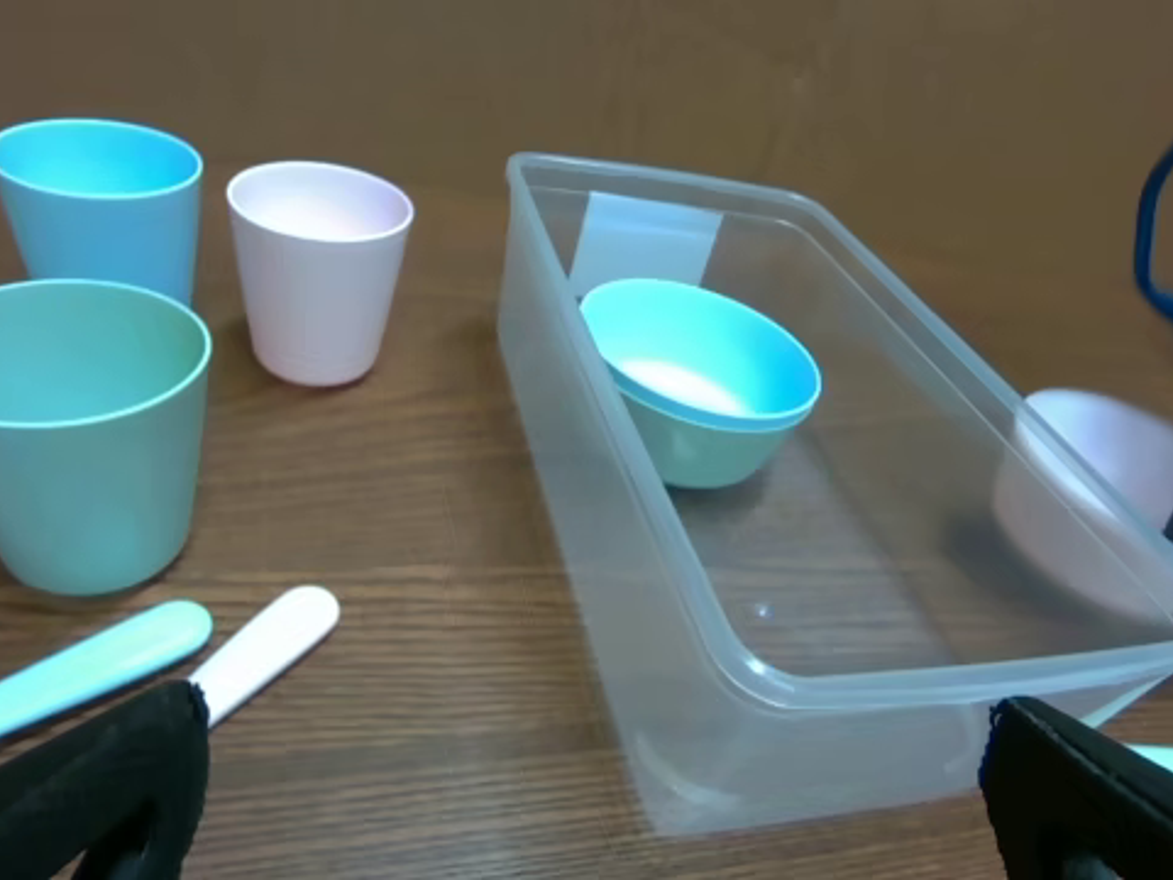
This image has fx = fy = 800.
Can u tell how long the white cup at column 318, row 216 is
Reply in plain English. Maybe 10.1 centimetres.
How wide does the white cup at column 318, row 216 measure? Reply in plain English. It's about 6.4 centimetres across.
How far is the container at column 819, row 607 from where the picture was taken? Reply in plain English. Estimated at 34.5 centimetres.
Distance of the white cup at column 318, row 216 from the lens? Reply in plain English. Close to 37.1 centimetres.
